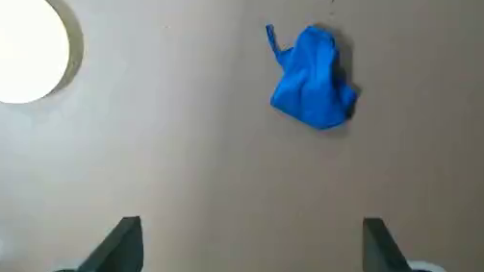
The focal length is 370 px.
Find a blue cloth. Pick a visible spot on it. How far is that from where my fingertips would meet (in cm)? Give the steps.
Where the fingertips would meet: pixel (255, 221), depth ≈ 15.6 cm
Blue cloth: pixel (311, 93), depth ≈ 55.4 cm
Forward = object depth − fingertip depth = 55.4 − 15.6 = 39.8 cm
Right of the fingertips ≈ 6.2 cm
Down from the fingertips ≈ -5.1 cm
Straight-line distance = √(forward² + right² + down²) = √(39.8² + 6.2² + (-5.1)²) = 40.6 cm
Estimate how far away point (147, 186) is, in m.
0.633
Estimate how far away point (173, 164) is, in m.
0.625
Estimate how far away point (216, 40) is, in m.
0.588
